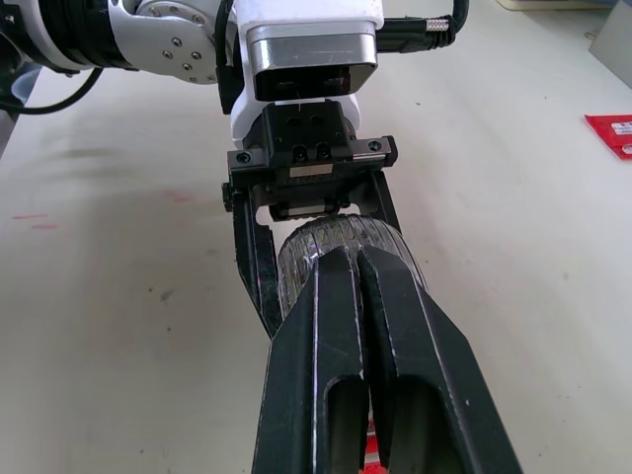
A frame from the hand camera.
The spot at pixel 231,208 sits 170 millimetres from the camera.
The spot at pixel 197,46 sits 196 millimetres from the camera.
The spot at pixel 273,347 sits 64 millimetres from the camera.
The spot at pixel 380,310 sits 68 millimetres from the camera.
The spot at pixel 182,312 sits 221 millimetres from the camera.
